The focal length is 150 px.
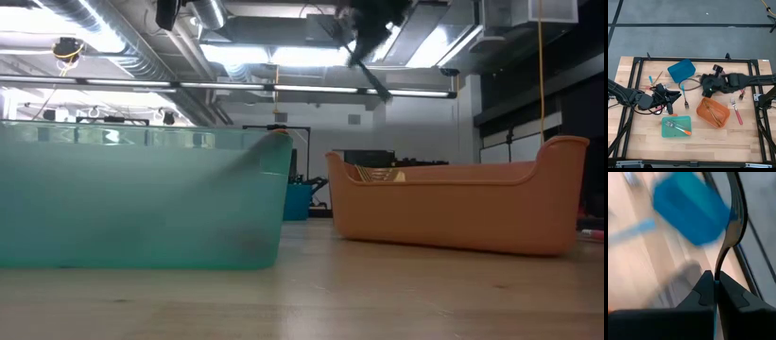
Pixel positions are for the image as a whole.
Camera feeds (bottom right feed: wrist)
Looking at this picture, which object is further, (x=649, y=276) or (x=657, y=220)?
(x=657, y=220)

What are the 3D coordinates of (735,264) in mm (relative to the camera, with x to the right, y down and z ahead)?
(127, 26, 436)

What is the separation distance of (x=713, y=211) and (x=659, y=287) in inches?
9.88

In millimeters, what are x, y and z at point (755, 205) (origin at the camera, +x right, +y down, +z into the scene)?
(843, -675, 1955)

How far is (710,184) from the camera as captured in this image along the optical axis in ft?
1.512

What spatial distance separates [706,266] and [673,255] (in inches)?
3.57

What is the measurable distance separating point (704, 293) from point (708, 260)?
33.0 cm

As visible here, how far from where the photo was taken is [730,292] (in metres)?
0.074

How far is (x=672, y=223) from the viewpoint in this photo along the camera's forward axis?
369 millimetres

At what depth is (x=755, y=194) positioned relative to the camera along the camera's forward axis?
6.624 feet

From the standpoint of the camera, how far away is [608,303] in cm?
28.2

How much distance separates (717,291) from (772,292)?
6.089 feet

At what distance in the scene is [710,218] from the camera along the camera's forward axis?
0.440m

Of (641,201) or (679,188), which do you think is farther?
(679,188)

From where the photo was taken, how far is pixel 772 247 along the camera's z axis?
1.879 m

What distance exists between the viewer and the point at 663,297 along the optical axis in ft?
1.067

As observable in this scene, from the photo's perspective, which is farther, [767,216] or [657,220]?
[767,216]
